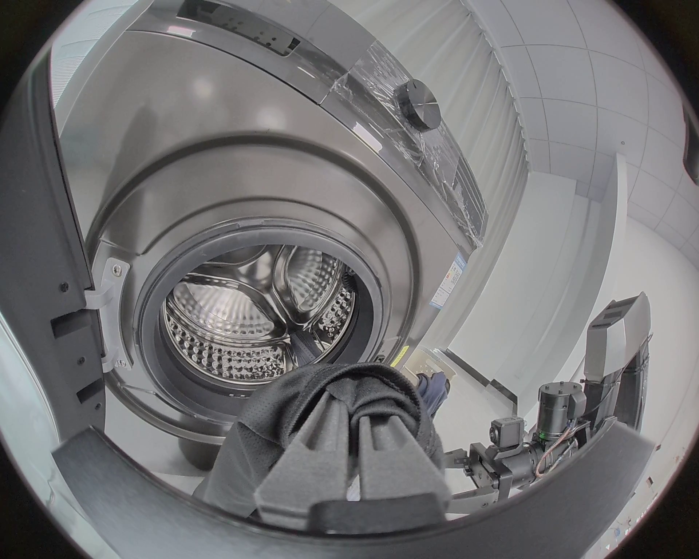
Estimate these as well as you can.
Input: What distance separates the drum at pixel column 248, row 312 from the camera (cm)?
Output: approx. 47.4 cm
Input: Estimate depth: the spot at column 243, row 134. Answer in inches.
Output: approx. 4.2 in
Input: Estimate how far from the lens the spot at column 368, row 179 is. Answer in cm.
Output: approx. 17.6 cm
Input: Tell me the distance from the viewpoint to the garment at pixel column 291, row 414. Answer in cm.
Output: approx. 7.2 cm
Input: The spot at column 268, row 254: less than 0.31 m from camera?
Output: no
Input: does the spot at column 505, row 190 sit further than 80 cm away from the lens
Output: yes
